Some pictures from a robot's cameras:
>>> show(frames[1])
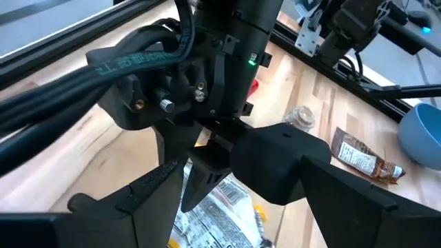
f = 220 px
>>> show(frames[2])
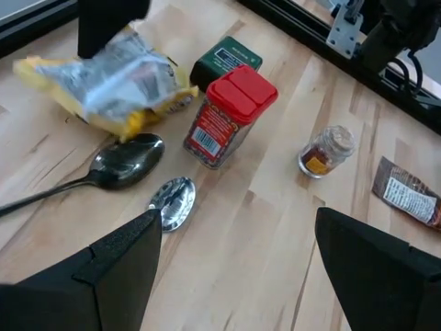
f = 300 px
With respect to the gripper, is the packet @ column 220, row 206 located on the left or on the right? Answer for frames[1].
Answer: left
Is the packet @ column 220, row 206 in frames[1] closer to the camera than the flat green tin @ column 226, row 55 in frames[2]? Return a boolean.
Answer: true
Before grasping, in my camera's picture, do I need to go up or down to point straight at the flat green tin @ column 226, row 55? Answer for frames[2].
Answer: up
